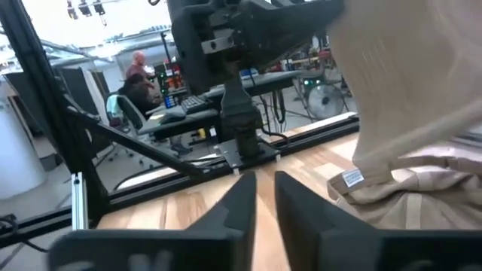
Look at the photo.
Operator: Must the jaws be moved left so they line up with the fabric near (432, 202)? Write 1 for yes and 0 for no.
Robot: 0
Operator: If we only count the gripper's forward direction, how far is the fabric near (432, 202) from the fingertips? [cm]
Robot: 16.3 cm or so.
Operator: In the wrist cam, what up/down offset separates the end effector's pointing axis from the fabric near (432, 202)? [cm]
Robot: The fabric near (432, 202) is 12.9 cm down.
